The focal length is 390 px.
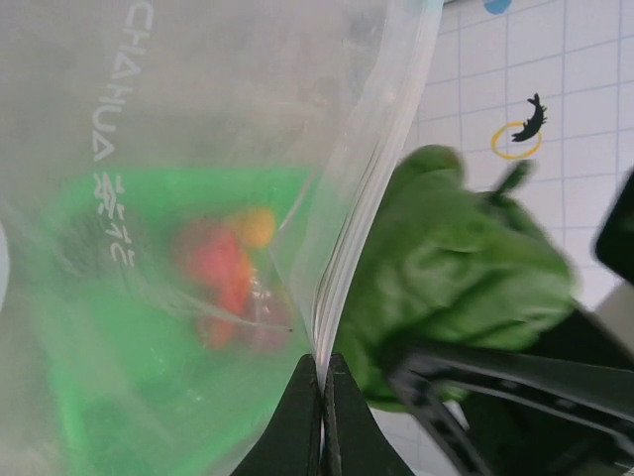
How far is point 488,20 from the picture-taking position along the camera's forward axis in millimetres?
709

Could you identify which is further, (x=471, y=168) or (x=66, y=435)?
(x=471, y=168)

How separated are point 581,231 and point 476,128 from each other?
0.256 m

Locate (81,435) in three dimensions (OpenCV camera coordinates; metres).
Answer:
(-0.202, 0.169, 0.331)

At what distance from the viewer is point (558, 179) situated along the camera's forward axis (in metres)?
0.660

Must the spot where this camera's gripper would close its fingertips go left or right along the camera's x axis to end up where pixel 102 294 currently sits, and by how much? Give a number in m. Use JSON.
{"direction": "left", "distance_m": 0.192}

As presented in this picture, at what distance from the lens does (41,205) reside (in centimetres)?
31.4

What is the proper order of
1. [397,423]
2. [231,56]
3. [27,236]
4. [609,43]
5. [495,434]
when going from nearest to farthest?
[495,434] → [27,236] → [231,56] → [609,43] → [397,423]

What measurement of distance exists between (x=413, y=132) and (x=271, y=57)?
347mm

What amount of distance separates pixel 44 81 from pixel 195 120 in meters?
0.158

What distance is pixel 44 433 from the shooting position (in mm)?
318

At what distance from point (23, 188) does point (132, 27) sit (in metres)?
0.197

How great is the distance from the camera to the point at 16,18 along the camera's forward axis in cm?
30.6

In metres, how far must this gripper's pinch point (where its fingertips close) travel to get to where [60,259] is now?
0.312

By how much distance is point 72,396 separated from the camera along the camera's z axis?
1.068 feet

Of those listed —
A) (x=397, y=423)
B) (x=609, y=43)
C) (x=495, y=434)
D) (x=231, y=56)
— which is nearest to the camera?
(x=495, y=434)

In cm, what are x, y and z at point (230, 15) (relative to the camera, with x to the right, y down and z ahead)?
(-11.1, -29.1, 49.9)

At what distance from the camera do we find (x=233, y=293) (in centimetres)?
42.1

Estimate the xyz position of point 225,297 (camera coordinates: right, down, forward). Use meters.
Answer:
(-0.097, 0.062, 0.417)

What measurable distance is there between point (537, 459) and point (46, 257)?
353 mm

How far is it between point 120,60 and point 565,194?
683mm

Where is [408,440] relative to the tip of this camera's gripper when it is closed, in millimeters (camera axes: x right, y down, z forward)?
(195, 392, 721)

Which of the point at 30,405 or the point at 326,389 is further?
the point at 30,405

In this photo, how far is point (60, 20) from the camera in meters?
0.332

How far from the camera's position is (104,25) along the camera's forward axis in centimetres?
36.3

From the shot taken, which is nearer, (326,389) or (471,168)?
(326,389)

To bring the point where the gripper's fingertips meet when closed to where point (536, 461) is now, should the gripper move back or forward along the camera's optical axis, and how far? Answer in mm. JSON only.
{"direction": "forward", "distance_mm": 28}
